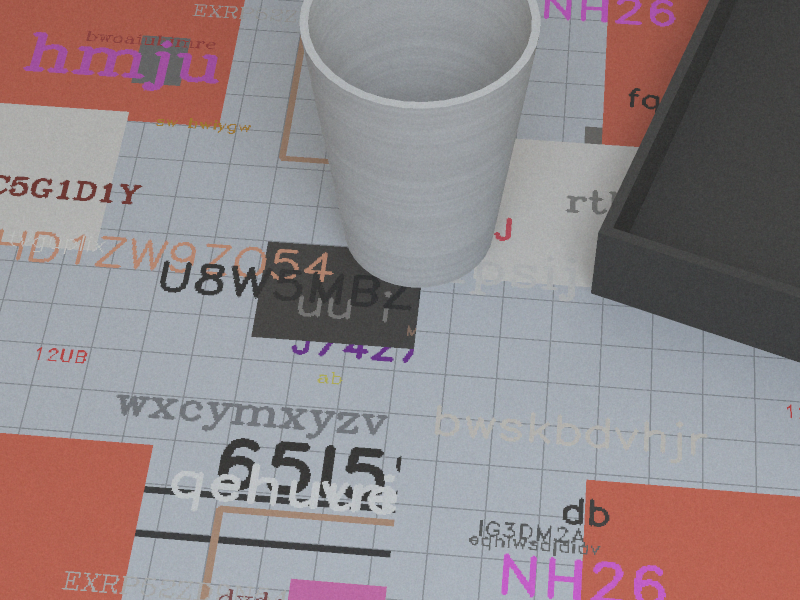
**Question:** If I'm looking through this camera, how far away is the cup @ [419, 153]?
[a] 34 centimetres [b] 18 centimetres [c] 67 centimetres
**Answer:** [c] 67 centimetres

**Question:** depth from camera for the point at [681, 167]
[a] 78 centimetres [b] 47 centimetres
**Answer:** [a] 78 centimetres

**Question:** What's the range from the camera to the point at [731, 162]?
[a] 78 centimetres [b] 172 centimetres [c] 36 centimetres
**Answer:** [a] 78 centimetres

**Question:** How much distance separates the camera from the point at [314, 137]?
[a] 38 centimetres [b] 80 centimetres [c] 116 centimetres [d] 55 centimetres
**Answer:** [b] 80 centimetres

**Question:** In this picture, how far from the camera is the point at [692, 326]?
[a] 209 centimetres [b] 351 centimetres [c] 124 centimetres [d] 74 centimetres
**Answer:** [d] 74 centimetres

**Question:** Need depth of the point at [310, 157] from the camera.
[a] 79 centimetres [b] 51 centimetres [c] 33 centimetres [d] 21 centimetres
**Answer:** [a] 79 centimetres

